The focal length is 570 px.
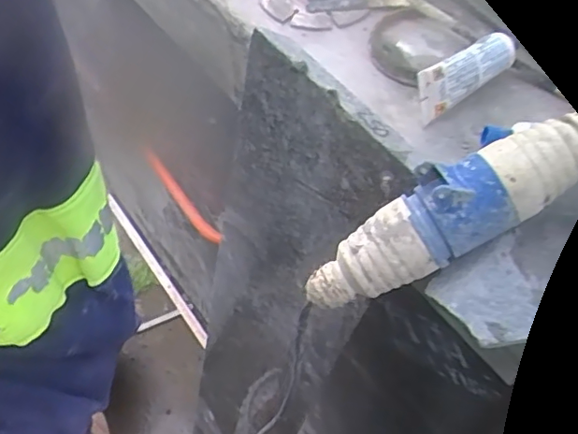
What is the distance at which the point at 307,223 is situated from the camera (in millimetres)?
482

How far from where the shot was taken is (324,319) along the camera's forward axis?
1.657 feet

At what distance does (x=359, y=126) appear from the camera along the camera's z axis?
1.242 ft

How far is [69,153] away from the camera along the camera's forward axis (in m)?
0.200

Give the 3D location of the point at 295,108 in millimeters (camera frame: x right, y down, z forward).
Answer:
(5, -81, 425)

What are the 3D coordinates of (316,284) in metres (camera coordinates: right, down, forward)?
(0.017, 0.041, 0.346)

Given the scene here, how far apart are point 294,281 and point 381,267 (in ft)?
0.714

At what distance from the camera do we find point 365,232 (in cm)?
33.3

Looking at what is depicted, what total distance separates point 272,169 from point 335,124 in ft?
0.343

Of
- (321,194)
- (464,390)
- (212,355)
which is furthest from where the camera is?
(212,355)

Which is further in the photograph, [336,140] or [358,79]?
[358,79]

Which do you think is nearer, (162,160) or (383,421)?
(383,421)

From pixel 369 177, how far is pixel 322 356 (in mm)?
231

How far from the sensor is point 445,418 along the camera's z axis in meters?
0.588

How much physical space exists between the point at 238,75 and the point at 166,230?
0.824m

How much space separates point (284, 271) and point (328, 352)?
8.7 centimetres

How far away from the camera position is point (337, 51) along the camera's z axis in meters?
0.462

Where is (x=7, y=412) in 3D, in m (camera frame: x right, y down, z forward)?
(-0.108, 0.075, 0.217)

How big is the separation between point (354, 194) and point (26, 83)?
0.915 feet

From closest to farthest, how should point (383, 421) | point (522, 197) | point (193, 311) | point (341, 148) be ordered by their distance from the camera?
point (522, 197) < point (341, 148) < point (383, 421) < point (193, 311)

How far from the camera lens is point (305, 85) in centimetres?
41.0

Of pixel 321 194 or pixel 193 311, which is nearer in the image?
pixel 321 194

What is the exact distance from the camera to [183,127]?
775 millimetres
